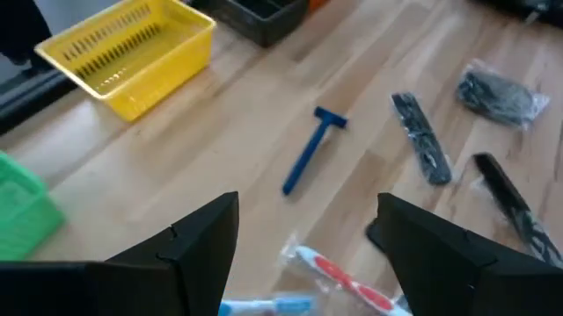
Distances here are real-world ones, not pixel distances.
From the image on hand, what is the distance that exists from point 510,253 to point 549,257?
11.11 inches

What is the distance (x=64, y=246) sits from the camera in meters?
0.247

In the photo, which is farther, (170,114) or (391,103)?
(391,103)

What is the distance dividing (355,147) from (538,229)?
0.189m

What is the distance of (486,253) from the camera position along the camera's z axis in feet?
0.204

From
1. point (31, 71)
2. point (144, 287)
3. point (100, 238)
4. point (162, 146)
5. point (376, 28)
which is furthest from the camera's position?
point (376, 28)

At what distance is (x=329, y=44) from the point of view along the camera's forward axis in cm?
40.6

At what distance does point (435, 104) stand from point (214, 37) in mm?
309

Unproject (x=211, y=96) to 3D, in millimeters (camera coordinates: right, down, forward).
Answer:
(-86, -77, 343)

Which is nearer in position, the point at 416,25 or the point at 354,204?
the point at 354,204

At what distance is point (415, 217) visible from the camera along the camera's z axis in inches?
3.25

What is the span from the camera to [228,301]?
226 mm

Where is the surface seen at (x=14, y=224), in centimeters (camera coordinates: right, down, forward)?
(-20.0, 4.7, 21.0)

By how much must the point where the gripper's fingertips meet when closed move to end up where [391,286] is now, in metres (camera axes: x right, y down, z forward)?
(0.083, 0.089, 0.134)

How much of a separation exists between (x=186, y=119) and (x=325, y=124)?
15.6 centimetres

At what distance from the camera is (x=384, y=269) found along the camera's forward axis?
25.1 cm

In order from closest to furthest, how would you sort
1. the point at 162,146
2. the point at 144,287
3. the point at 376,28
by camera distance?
1. the point at 144,287
2. the point at 162,146
3. the point at 376,28

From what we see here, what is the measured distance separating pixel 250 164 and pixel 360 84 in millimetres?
182

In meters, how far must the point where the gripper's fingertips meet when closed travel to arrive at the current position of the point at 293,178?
0.175

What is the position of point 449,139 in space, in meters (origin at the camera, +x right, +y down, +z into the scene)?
(0.194, -0.026, 0.330)

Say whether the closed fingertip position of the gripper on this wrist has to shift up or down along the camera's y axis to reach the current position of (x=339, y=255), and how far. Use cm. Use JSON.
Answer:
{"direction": "down", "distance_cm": 6.6}

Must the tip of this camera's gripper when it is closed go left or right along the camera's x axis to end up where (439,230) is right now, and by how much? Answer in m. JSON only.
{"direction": "right", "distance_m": 0.031}

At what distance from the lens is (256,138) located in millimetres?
316

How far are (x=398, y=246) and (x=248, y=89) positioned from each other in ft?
0.980

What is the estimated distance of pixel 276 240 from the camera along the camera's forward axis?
0.851ft

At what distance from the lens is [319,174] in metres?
0.297

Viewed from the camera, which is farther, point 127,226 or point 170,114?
point 170,114
